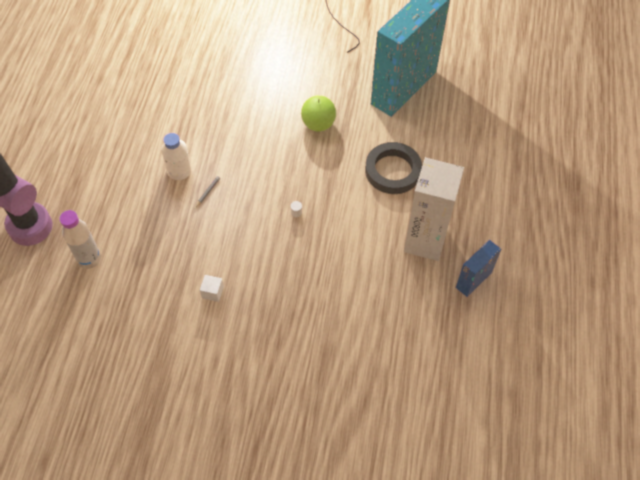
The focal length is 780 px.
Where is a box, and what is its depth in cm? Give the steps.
Location: (432, 208)
Endpoints: (413, 204), (451, 214)
Apparent size = sqrt((451 - 413)^2 + (214 - 204)^2) = 39 px
Actual size: about 6.6 cm
Depth = focal length * actual size / apparent size = 780 * 6.6 / 39 = 132.0 cm
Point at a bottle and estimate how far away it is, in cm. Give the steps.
Location: (175, 157)
Endpoints: (163, 159), (187, 153)
Apparent size = sqrt((187 - 163)^2 + (159 - 153)^2) = 25 px
Actual size: about 4.8 cm
Depth = focal length * actual size / apparent size = 780 * 4.8 / 25 = 149.8 cm
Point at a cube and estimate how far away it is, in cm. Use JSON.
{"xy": [211, 288], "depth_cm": 139.8}
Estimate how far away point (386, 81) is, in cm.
157.0
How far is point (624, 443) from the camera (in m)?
1.290
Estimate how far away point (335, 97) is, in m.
1.672
